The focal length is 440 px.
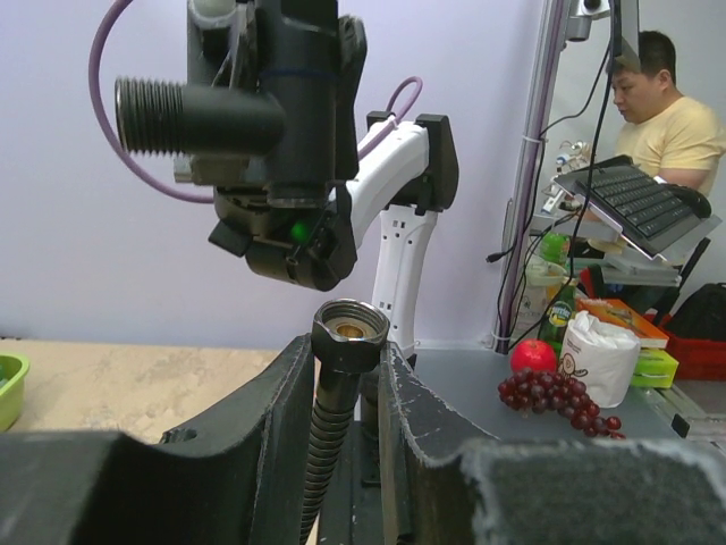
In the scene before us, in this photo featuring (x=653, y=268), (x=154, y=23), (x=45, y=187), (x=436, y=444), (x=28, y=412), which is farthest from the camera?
(x=653, y=268)

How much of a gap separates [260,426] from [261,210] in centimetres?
22.4

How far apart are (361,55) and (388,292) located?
1.433 ft

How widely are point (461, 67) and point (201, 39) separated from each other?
638 millimetres

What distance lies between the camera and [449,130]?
0.498 meters

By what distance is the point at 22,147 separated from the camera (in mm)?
784

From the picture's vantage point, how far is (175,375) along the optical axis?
2.534ft

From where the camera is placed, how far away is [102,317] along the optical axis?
903 mm

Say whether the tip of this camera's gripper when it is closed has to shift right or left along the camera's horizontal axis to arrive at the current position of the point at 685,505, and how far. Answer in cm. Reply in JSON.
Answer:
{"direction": "right", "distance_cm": 3.0}

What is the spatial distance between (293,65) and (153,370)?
2.564 ft

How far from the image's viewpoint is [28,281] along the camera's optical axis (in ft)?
2.872

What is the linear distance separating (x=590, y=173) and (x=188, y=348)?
2.488 ft

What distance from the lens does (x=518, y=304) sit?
0.873 metres

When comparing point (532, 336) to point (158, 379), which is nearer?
point (158, 379)

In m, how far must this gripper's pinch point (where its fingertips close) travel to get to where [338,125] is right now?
0.082

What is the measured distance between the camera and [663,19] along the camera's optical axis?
184.4 centimetres

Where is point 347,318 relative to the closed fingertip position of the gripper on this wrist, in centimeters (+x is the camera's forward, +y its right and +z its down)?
(-0.4, 0.1, -1.1)

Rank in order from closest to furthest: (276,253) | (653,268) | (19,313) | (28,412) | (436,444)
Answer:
(436,444) → (276,253) → (28,412) → (19,313) → (653,268)

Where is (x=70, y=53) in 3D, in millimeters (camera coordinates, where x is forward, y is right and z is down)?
(729, -499, -370)

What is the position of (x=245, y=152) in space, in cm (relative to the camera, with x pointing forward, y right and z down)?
(13.1, -3.7, -3.7)

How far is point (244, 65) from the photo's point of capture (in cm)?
12.9

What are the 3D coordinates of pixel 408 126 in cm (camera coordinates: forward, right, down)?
(47.5, 4.2, -16.1)

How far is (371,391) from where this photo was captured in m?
0.600

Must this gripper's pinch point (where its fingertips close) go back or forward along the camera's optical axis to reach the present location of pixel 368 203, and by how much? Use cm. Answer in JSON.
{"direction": "forward", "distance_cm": 25.6}

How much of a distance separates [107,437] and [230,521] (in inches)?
1.17

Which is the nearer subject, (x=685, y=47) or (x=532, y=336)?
(x=532, y=336)

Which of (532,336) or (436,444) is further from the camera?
(532,336)
